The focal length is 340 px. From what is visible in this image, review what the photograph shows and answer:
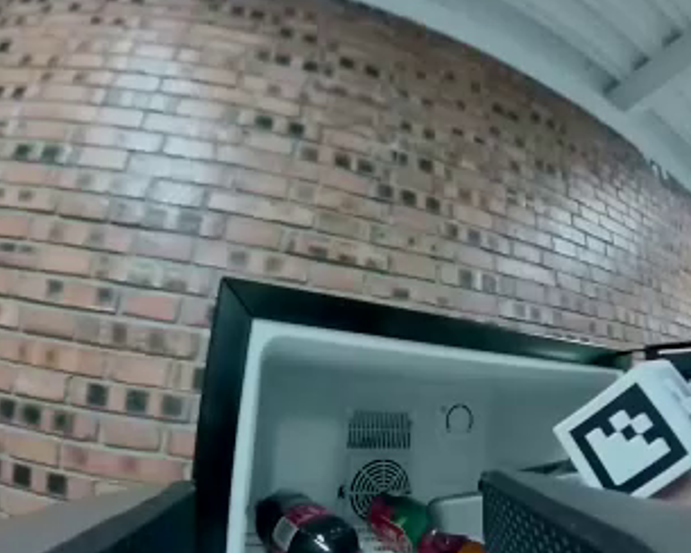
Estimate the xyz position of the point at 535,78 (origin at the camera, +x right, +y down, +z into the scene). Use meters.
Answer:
(0.872, -0.935, 1.367)

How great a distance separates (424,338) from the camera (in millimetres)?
225

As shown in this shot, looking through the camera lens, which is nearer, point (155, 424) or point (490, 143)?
point (155, 424)

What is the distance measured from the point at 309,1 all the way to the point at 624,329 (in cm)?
164.0

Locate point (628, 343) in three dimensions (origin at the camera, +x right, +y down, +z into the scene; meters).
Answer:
(1.063, 0.231, 1.049)

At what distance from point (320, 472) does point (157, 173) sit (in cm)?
69.1

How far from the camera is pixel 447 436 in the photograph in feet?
1.44

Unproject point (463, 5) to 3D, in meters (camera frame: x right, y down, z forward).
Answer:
(0.556, -1.312, 1.384)

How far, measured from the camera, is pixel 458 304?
0.83 meters

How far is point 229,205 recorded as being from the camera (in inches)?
28.65

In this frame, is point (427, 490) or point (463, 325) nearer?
point (463, 325)

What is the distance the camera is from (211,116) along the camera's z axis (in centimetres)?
78.3

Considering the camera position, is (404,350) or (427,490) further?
(427,490)

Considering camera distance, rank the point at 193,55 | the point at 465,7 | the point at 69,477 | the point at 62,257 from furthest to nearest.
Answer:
the point at 465,7 → the point at 193,55 → the point at 62,257 → the point at 69,477

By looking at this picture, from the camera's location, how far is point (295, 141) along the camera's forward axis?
830 millimetres

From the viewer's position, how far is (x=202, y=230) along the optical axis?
0.69 metres

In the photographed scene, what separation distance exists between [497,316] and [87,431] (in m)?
0.98

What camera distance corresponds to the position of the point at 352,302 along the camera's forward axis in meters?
0.21

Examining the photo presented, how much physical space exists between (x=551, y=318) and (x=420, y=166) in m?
0.60

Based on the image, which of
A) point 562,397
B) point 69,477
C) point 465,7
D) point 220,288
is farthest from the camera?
point 465,7

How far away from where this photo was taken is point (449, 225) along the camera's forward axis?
0.90 meters

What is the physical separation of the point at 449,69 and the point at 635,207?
1.11 meters

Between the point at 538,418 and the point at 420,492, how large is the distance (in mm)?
185
